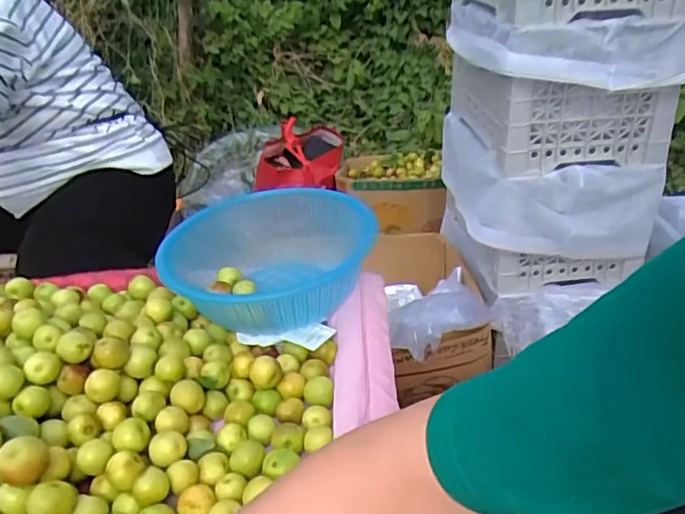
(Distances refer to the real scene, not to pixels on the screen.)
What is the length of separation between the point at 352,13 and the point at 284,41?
11.60 inches

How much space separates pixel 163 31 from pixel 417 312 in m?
1.64

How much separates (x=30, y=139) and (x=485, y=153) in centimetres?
84.5

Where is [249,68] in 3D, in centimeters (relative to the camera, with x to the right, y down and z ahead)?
(-36.6, -74.7, 232.3)

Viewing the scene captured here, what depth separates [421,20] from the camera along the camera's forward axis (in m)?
2.32

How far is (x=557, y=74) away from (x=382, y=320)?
1.654ft

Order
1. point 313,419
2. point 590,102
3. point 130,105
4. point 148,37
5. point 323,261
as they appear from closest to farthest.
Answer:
1. point 313,419
2. point 323,261
3. point 590,102
4. point 130,105
5. point 148,37

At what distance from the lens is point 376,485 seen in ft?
1.02

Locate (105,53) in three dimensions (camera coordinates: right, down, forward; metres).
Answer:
(-0.846, -0.730, 2.118)

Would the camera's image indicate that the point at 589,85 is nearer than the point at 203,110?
Yes

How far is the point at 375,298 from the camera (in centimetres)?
79.2

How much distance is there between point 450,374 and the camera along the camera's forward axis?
1085 millimetres

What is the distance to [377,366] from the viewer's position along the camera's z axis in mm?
667

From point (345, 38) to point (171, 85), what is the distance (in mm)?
698

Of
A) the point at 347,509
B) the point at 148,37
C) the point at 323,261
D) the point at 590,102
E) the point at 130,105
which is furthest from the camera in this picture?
the point at 148,37

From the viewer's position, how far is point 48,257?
1.03 metres

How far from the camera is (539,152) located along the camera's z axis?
3.252 feet

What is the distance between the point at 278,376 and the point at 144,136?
0.77 metres

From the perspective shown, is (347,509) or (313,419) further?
(313,419)

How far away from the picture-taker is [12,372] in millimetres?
582

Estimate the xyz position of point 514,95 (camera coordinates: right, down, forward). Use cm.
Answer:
(27.9, -26.1, 93.3)

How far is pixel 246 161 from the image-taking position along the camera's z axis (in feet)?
7.13

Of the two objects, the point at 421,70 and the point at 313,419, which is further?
the point at 421,70
